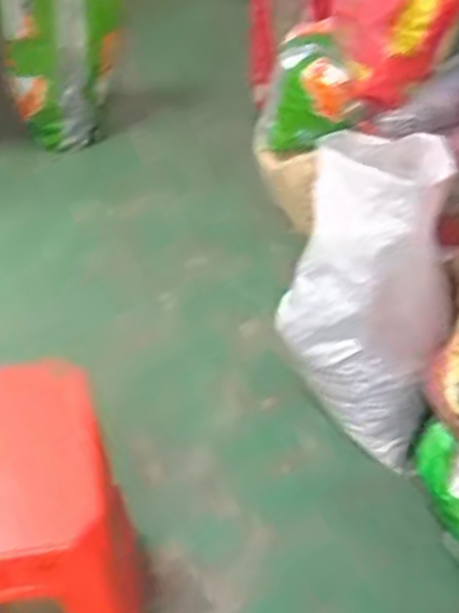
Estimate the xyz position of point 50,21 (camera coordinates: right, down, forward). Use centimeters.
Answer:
(-47.3, -75.4, 202.4)

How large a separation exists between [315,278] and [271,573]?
0.540m

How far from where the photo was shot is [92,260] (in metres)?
1.866

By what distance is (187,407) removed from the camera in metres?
1.606

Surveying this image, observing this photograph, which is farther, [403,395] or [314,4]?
[314,4]

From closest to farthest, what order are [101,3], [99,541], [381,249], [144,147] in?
[99,541] → [381,249] → [101,3] → [144,147]

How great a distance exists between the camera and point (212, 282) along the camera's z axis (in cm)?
194.2

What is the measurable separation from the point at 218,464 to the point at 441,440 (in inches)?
16.36

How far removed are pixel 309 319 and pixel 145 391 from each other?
351mm

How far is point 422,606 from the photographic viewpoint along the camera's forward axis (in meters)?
1.449

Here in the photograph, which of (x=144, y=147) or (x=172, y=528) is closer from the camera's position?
(x=172, y=528)

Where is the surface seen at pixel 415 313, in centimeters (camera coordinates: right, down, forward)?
(33.9, 1.0, 150.7)

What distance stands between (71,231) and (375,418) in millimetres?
801

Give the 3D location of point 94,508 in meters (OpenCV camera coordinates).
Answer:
(-0.171, 0.252, 1.019)

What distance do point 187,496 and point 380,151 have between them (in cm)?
75.0

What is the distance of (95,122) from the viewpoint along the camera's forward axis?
7.377 ft

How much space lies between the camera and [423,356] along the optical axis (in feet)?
5.078

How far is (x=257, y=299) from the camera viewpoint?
6.386 feet

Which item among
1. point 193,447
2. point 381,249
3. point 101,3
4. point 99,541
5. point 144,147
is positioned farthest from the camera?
point 144,147

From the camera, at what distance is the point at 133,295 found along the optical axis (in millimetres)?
1871

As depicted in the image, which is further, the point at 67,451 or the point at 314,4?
the point at 314,4

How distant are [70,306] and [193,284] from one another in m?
0.300

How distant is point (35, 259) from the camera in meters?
1.817
